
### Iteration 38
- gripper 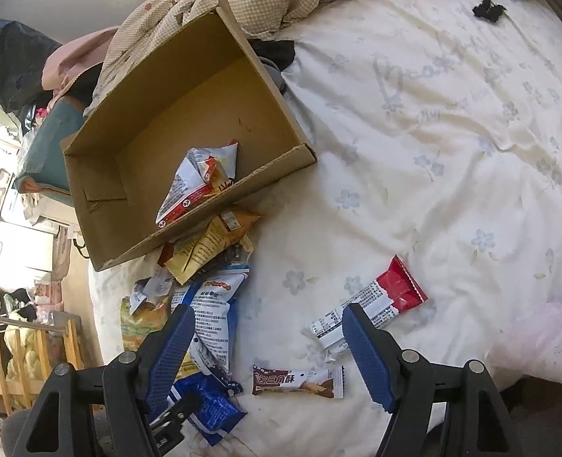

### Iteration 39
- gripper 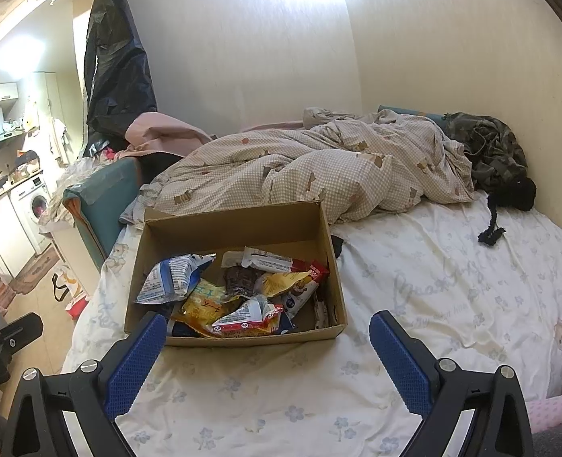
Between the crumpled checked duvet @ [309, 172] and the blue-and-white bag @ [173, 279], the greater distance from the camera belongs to the crumpled checked duvet.
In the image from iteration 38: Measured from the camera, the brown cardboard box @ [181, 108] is 0.30 meters away.
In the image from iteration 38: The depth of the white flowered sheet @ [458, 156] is 0.18 meters.
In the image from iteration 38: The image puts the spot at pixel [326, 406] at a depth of 0.17 meters.
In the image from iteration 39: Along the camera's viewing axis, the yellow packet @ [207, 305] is 0.31 meters out.
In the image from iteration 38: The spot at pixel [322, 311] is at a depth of 0.21 meters.
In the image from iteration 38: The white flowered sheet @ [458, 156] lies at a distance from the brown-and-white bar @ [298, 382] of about 0.24 meters.
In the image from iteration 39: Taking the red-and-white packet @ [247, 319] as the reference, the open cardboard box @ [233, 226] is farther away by 0.11 meters.
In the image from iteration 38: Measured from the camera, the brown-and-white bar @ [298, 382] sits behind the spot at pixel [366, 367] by 0.10 meters.
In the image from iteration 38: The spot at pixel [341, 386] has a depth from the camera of 0.17 meters.
